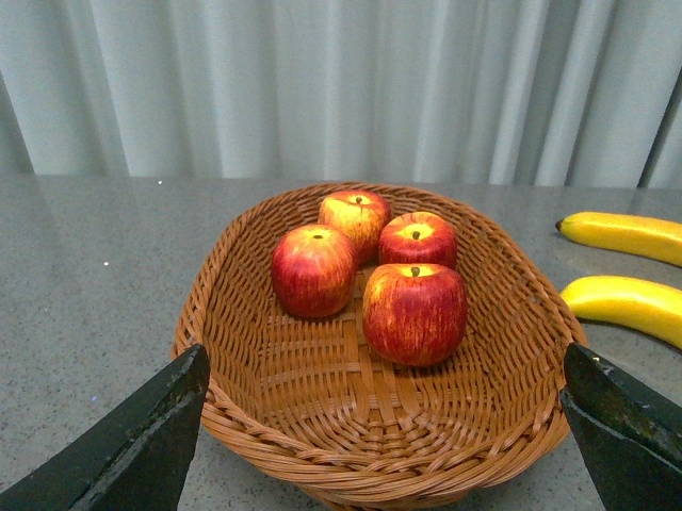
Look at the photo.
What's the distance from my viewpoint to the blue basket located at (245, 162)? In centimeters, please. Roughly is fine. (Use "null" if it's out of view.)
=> null
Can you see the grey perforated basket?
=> No.
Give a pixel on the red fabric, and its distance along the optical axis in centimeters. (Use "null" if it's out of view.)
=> null
